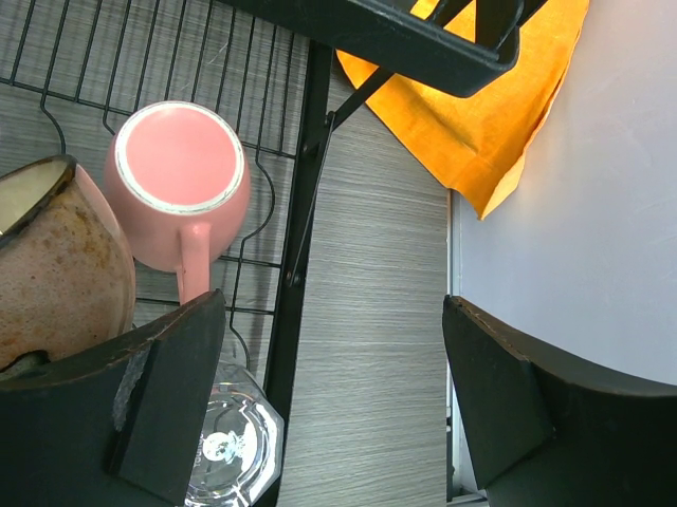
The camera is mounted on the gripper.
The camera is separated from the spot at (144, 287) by 29.2 cm.
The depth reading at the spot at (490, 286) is 42.5 cm.
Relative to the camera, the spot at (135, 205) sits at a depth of 18.9 cm.
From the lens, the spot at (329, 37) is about 10.4 cm away.
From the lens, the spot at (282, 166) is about 34.5 cm away.
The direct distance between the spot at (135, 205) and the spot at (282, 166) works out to 17.1 cm.
